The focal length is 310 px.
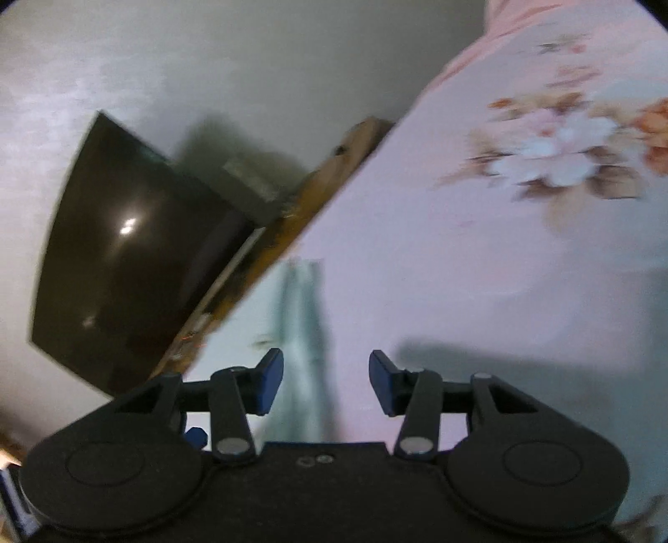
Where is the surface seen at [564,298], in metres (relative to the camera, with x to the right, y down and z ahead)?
(0.111, 0.007, 0.115)

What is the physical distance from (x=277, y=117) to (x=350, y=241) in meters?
0.863

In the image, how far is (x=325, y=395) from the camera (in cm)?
21.5

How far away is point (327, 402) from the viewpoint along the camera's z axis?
20.8 centimetres

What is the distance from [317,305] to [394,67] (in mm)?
1040

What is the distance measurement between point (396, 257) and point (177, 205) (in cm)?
80.5

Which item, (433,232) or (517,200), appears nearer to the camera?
(517,200)

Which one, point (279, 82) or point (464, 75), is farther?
point (279, 82)

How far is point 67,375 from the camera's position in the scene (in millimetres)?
1397

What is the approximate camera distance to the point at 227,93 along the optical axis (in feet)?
2.959

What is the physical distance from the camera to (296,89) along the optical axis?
928mm

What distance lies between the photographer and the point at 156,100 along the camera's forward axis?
86.2 centimetres

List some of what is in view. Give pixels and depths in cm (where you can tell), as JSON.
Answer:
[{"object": "pale mint-green garment", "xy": [302, 317], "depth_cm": 31.2}, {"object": "dark television screen", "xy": [125, 247], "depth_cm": 86.2}, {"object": "wooden ledge", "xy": [292, 217]}]

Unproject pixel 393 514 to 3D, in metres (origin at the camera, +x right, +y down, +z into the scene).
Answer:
(0.010, 0.037, 0.039)

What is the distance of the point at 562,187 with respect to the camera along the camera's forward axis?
14.2 cm

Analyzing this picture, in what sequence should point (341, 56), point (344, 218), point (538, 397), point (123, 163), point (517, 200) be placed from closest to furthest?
point (538, 397) → point (517, 200) → point (344, 218) → point (123, 163) → point (341, 56)

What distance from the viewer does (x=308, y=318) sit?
29.9cm

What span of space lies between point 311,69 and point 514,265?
105.8 centimetres
